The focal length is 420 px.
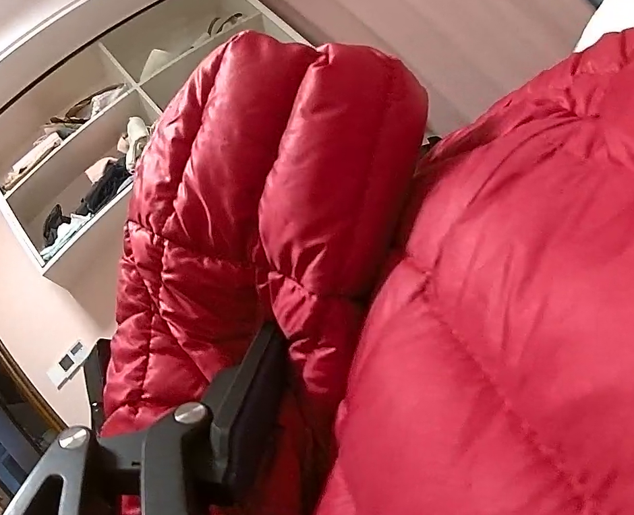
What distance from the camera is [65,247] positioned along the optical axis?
137.4 centimetres

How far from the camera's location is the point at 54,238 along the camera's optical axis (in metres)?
1.44

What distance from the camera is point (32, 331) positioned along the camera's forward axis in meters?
1.56

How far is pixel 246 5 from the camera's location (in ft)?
6.04

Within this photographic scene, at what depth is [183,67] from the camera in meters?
1.68

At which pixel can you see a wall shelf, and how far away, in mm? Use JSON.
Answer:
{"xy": [106, 154], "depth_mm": 1676}

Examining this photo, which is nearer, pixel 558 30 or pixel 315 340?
pixel 315 340

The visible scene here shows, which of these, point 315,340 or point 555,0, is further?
point 555,0

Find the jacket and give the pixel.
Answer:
[255, 222]

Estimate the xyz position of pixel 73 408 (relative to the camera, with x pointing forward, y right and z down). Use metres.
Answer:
(1.575, -1.133, 0.696)

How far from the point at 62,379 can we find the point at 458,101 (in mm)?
2104

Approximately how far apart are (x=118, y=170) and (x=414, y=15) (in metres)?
1.33

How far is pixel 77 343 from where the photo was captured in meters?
1.60

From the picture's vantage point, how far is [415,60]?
1534 mm

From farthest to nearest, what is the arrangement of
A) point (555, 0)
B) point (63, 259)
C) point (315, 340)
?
point (63, 259), point (555, 0), point (315, 340)

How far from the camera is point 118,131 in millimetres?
1633

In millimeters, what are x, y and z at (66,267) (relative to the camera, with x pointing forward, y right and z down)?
(1446, -1010, 55)

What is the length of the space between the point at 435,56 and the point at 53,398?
2231 mm

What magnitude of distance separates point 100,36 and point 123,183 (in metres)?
0.79
